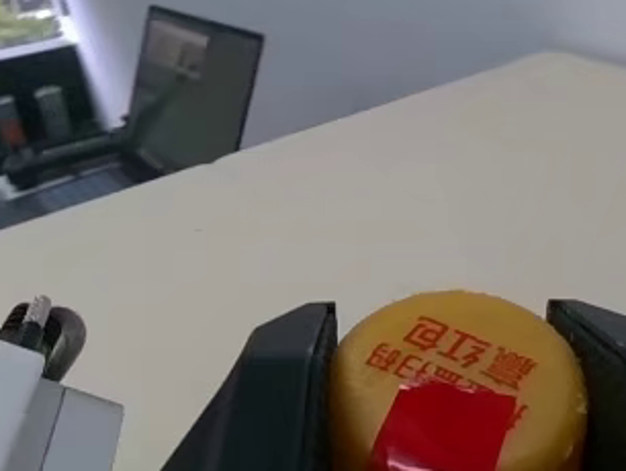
Query: What's the spatial distance between the spot at pixel 279,433 and the spot at pixel 375,330?
1: 2.4 cm
2: 0.6 cm
3: 1.2 cm
Result: 1
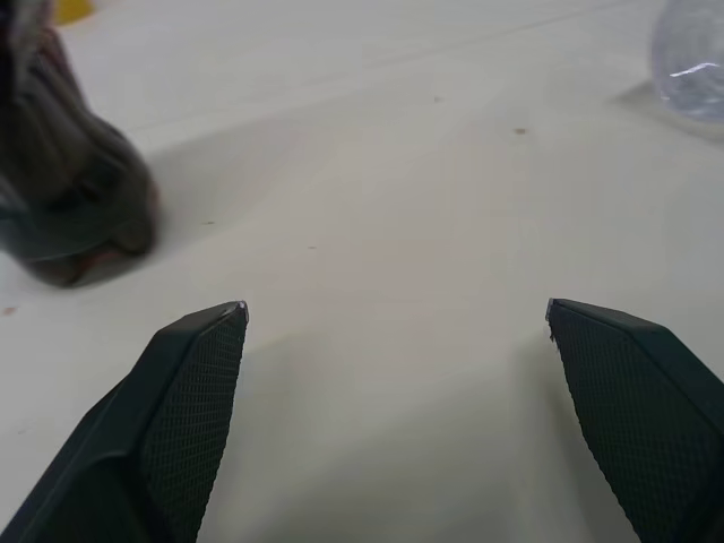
Query: What's the spatial distance between the spot at pixel 403,438 and the spot at pixel 317,413? (in cm)
Result: 2.2 cm.
